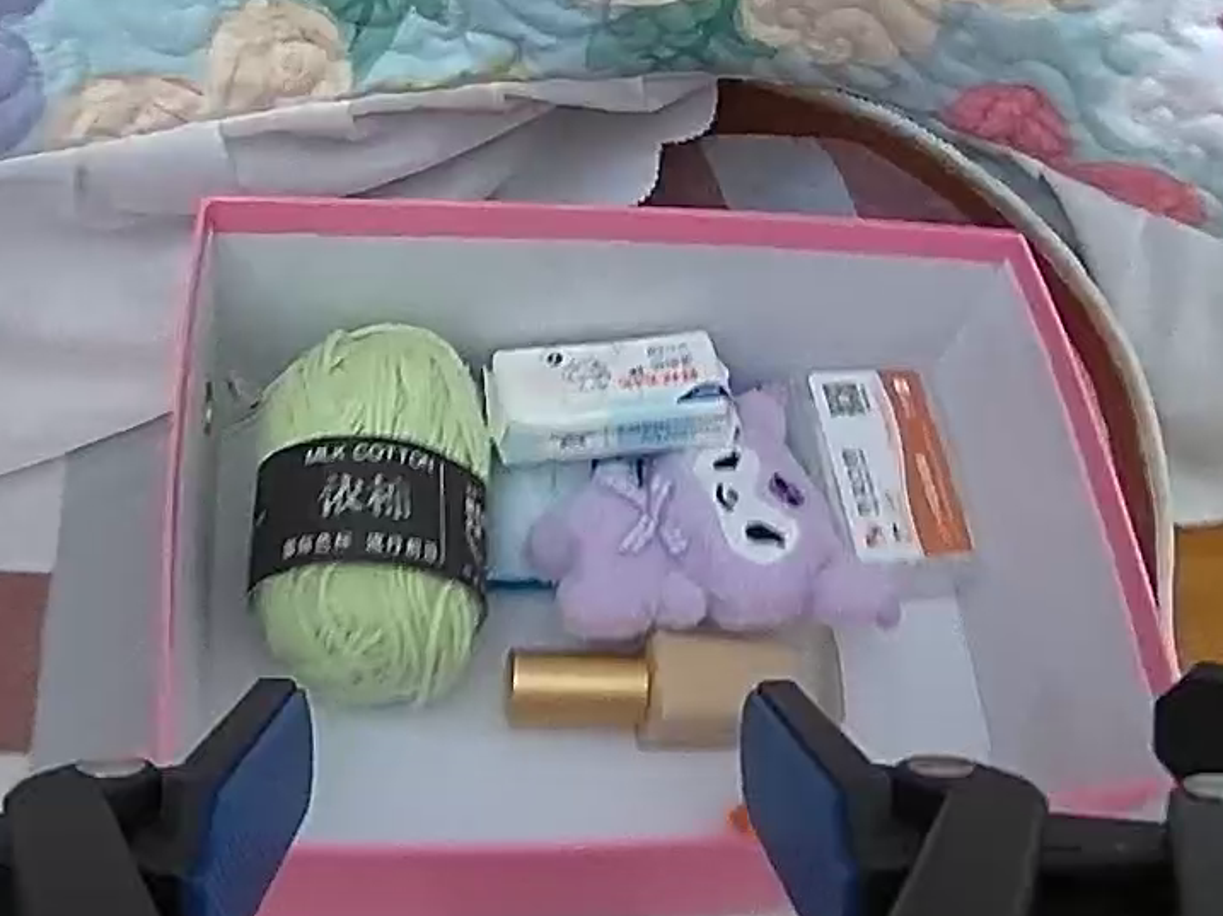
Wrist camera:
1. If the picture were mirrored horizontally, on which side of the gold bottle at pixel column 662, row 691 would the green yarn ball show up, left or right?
right
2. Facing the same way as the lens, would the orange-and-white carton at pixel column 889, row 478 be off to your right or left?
right
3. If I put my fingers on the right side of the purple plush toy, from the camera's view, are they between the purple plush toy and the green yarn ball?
no
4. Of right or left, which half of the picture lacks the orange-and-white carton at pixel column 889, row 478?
left
